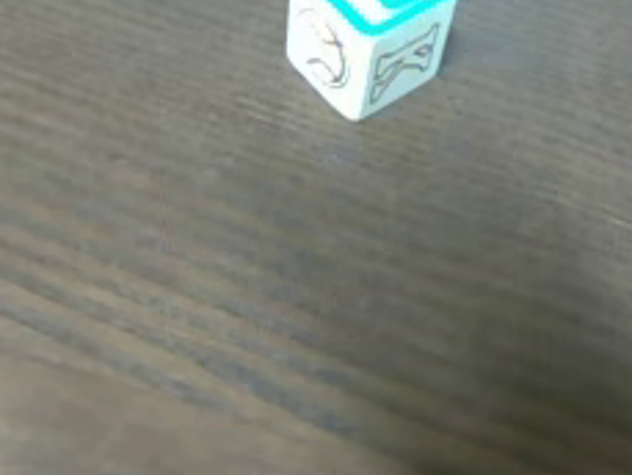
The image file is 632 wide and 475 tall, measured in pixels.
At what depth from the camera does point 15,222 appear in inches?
8.18

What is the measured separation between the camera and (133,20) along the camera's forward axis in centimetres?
24.2

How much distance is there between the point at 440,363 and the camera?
19.6cm

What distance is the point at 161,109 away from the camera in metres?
0.228

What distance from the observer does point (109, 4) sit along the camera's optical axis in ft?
0.805

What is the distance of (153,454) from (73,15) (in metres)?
0.123

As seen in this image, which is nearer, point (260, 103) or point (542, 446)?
point (542, 446)

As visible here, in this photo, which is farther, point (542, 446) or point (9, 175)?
point (9, 175)

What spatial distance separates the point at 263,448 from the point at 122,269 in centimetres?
5.3

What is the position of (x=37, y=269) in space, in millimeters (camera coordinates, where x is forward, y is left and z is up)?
(202, 62, -7)

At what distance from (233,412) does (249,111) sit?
80mm

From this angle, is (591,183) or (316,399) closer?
(316,399)

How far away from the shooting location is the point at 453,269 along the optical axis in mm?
210

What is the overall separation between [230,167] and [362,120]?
0.036 m

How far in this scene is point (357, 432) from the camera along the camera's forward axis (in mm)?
187

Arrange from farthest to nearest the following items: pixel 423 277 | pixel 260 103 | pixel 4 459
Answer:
pixel 260 103 → pixel 423 277 → pixel 4 459

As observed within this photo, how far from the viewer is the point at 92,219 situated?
0.687ft

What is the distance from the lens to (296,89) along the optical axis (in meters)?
0.235

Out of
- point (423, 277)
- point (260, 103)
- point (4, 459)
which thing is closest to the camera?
point (4, 459)

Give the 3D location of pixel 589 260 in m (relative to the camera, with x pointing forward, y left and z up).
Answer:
(0.214, -0.066, -0.006)

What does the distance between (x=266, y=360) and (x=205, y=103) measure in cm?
7.2

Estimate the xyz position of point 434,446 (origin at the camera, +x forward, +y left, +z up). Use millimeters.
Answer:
(186, -25, -44)

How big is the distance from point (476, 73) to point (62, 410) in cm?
13.7
